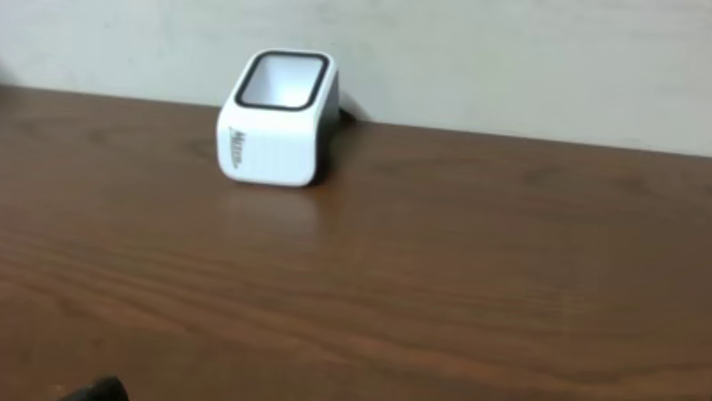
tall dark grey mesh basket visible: no
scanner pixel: (276, 118)
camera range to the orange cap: not in view
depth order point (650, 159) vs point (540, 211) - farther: point (650, 159)
